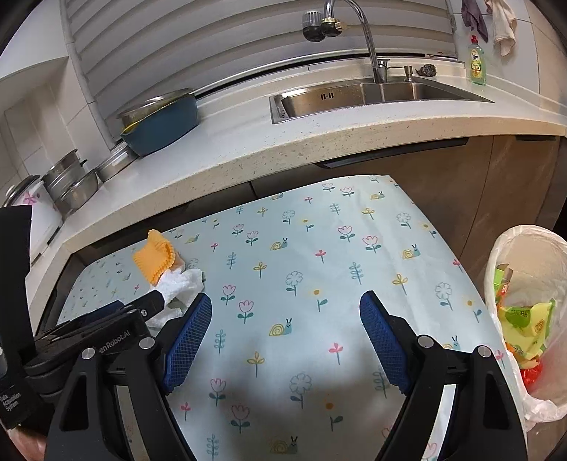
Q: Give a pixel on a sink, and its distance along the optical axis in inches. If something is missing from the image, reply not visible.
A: x=376, y=93, 25.3 inches
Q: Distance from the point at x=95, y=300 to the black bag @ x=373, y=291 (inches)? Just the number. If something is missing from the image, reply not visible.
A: not visible
